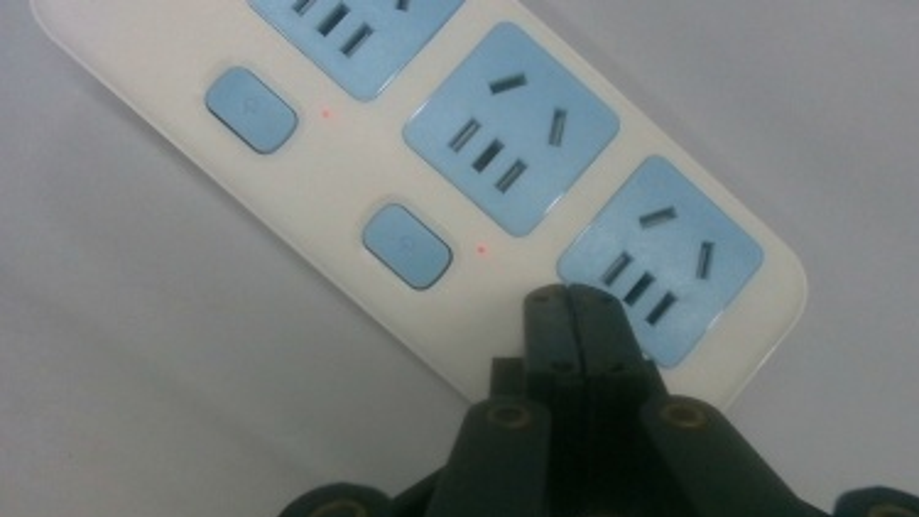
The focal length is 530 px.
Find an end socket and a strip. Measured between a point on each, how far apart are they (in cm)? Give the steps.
End socket: at (662, 258), depth ≈ 11.2 cm
Strip: at (368, 148), depth ≈ 10.8 cm
Gap in the image plane ≈ 6.5 cm
Depth gap = 11.2 - 10.8 = 0.4 cm
Total distance = √(gap in the image plane² + depth gap²) = √(6.5² + 0.4²) = 6.5 cm
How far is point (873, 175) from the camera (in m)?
0.148
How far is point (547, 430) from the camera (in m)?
0.069
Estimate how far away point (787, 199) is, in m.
0.146
